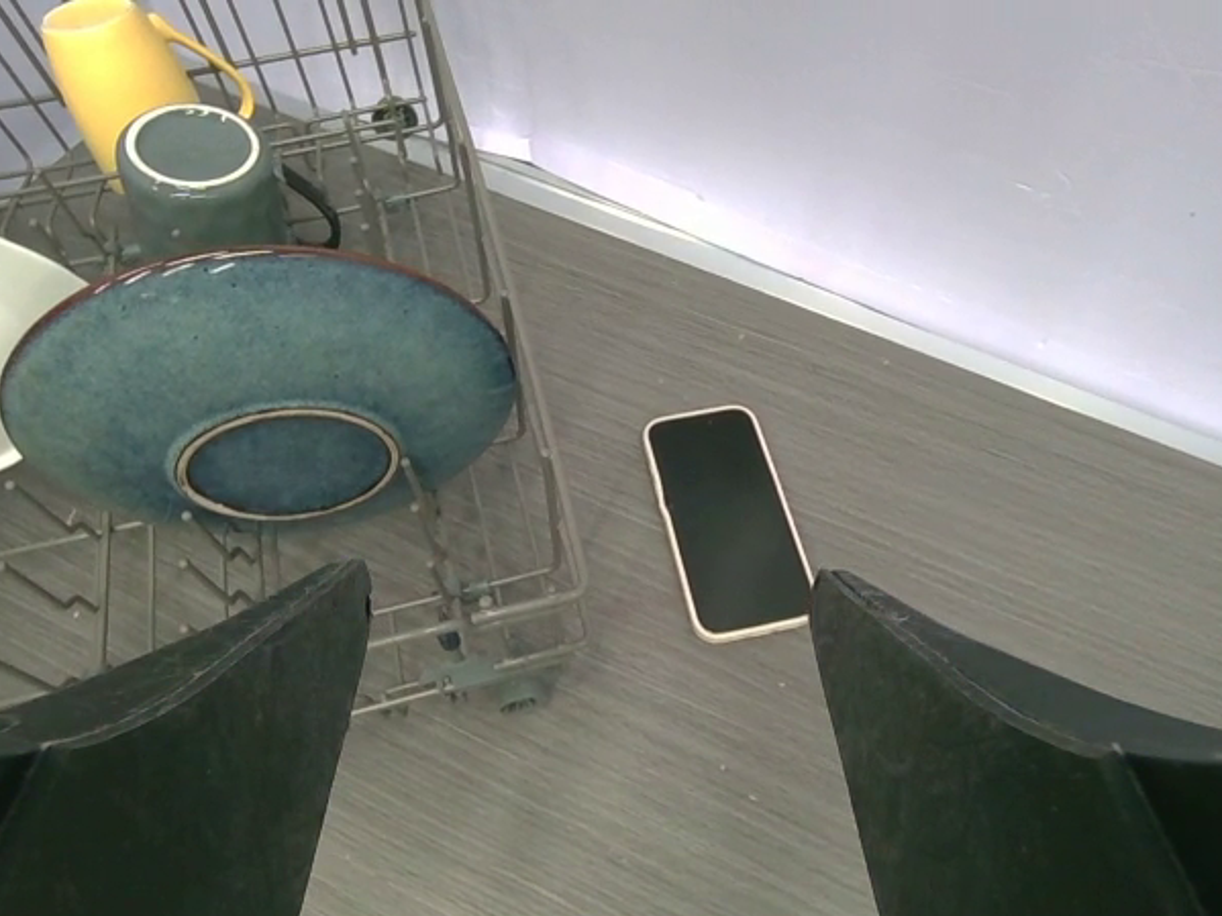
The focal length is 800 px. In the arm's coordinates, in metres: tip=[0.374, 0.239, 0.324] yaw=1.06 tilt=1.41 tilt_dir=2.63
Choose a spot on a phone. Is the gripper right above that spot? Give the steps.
Phone: at (741, 560)
Where the gripper would land: (588, 824)
Offset right in the picture: about 0.090 m
Offset up in the picture: about 0.147 m
Picture right, in the arm's axes = (cos(yaw), sin(yaw)) = (cos(1.06), sin(1.06)) = (0.489, 0.872)
Picture up, in the arm's axes = (-sin(yaw), cos(yaw)) = (-0.872, 0.489)
Move = offset right * picture right + offset up * picture up = 0.090 * (0.489, 0.872) + 0.147 * (-0.872, 0.489) = (-0.084, 0.150) m
New position = tip + move = (0.374, 0.239) + (-0.084, 0.150) = (0.290, 0.389) m
Distance to move = sqrt((-0.084)^2 + 0.150^2) = 0.172 m
Lined up (within 0.02 m)? 0.172 >= 0.02, so no
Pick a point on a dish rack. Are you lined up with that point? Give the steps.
Dish rack: at (96, 570)
Where the gripper would land: (588, 824)
Offset right in the picture: about -0.293 m
Offset up in the picture: about 0.137 m
Picture right, in the arm's axes = (cos(yaw), sin(yaw)) = (cos(1.06), sin(1.06)) = (0.489, 0.872)
Picture up, in the arm's axes = (-sin(yaw), cos(yaw)) = (-0.872, 0.489)
Move = offset right * picture right + offset up * picture up = -0.293 * (0.489, 0.872) + 0.137 * (-0.872, 0.489) = (-0.263, -0.189) m
New position = tip + move = (0.374, 0.239) + (-0.263, -0.189) = (0.111, 0.050) m
Distance to move = sqrt((-0.263)^2 + (-0.189)^2) = 0.324 m
Lined up (within 0.02 m)? 0.324 >= 0.02, so no
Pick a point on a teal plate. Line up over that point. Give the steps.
Teal plate: at (245, 386)
Where the gripper would land: (588, 824)
Offset right in the picture: about -0.131 m
Offset up in the picture: about 0.127 m
Picture right, in the arm's axes = (cos(yaw), sin(yaw)) = (cos(1.06), sin(1.06)) = (0.489, 0.872)
Picture up, in the arm's axes = (-sin(yaw), cos(yaw)) = (-0.872, 0.489)
Move = offset right * picture right + offset up * picture up = -0.131 * (0.489, 0.872) + 0.127 * (-0.872, 0.489) = (-0.175, -0.052) m
New position = tip + move = (0.374, 0.239) + (-0.175, -0.052) = (0.199, 0.187) m
Distance to move = sqrt((-0.175)^2 + (-0.052)^2) = 0.183 m
Lined up to begin with (within 0.02 m)? 0.183 >= 0.02, so no
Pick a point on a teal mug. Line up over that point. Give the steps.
Teal mug: at (200, 174)
Where the gripper would land: (588, 824)
Offset right in the picture: about -0.222 m
Offset up in the picture: about 0.320 m
Picture right, in the arm's axes = (cos(yaw), sin(yaw)) = (cos(1.06), sin(1.06)) = (0.489, 0.872)
Picture up, in the arm's axes = (-sin(yaw), cos(yaw)) = (-0.872, 0.489)
Move = offset right * picture right + offset up * picture up = -0.222 * (0.489, 0.872) + 0.320 * (-0.872, 0.489) = (-0.388, -0.037) m
New position = tip + move = (0.374, 0.239) + (-0.388, -0.037) = (-0.014, 0.202) m
Distance to move = sqrt((-0.388)^2 + (-0.037)^2) = 0.390 m
Lined up to begin with (within 0.02 m)? 0.390 >= 0.02, so no
